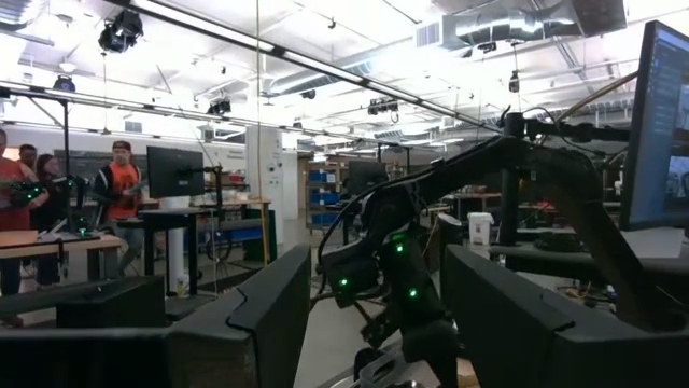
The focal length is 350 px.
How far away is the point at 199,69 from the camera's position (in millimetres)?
4920

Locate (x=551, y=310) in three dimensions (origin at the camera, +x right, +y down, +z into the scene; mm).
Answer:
(38, 21, 65)

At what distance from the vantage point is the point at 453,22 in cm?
368.8

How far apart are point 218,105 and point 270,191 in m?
1.592

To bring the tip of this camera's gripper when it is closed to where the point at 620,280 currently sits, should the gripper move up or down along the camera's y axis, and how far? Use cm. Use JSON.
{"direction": "down", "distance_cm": 9.6}

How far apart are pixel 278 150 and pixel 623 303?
5.254 m

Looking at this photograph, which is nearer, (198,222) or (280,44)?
(198,222)

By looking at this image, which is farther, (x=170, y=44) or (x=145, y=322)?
(x=170, y=44)

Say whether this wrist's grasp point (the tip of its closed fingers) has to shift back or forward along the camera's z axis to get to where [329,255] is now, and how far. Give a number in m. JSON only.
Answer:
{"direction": "forward", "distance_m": 0.360}

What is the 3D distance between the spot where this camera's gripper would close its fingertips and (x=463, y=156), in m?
0.379

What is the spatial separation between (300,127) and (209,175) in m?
2.464

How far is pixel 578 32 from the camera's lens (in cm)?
360.4

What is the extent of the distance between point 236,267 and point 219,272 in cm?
49.4

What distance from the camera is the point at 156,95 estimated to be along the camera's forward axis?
5.128m

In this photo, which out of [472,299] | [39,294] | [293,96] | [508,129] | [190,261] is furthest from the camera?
[293,96]

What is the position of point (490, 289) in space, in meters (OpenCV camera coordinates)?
(0.031, 0.020, 0.076)

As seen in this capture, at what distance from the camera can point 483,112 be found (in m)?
5.782

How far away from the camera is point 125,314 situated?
201.4cm

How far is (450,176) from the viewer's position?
0.452 m

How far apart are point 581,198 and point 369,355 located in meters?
0.392

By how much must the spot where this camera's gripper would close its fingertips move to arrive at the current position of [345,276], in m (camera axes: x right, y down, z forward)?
(-0.013, 0.083, 0.342)

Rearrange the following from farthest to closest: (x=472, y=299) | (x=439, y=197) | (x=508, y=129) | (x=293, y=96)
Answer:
(x=293, y=96), (x=508, y=129), (x=439, y=197), (x=472, y=299)

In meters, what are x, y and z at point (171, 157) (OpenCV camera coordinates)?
(-1.469, -0.327, 2.899)

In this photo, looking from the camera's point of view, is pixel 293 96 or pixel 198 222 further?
pixel 293 96

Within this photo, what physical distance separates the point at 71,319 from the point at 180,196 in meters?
1.375

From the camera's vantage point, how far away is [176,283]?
3368 millimetres

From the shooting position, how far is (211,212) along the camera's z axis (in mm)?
3223
